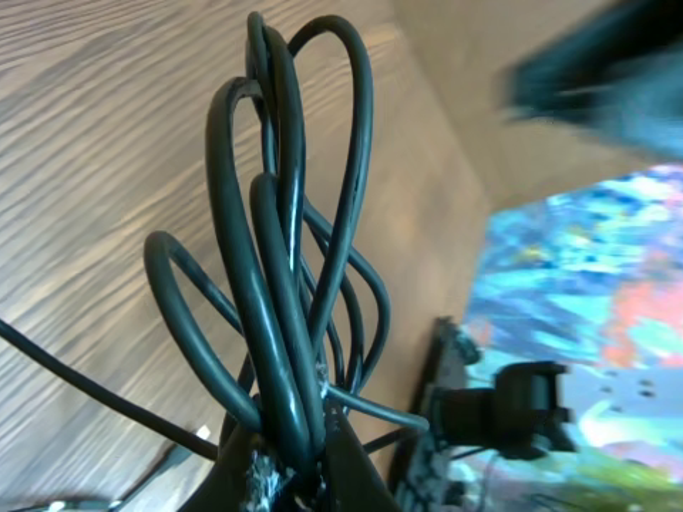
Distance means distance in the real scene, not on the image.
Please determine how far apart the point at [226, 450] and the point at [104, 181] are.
30.5 centimeters.

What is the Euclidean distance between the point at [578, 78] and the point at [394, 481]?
42.7 centimeters.

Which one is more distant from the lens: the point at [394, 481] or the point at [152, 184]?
The point at [394, 481].

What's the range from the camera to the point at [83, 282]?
28.9 centimeters.

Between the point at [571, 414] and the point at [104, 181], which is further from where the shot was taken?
The point at [571, 414].

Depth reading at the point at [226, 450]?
6.8 centimeters.

